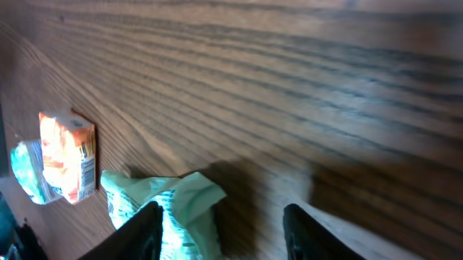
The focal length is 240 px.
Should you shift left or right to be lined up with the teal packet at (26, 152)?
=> left
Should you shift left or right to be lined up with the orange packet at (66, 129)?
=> left
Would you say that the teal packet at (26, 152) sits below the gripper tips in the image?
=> no
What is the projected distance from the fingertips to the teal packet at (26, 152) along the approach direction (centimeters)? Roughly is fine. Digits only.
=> 15
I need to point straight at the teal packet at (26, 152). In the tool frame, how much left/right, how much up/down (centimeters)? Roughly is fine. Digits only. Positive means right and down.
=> -23, 6
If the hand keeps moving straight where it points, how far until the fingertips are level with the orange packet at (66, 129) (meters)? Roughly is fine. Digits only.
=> 0.10
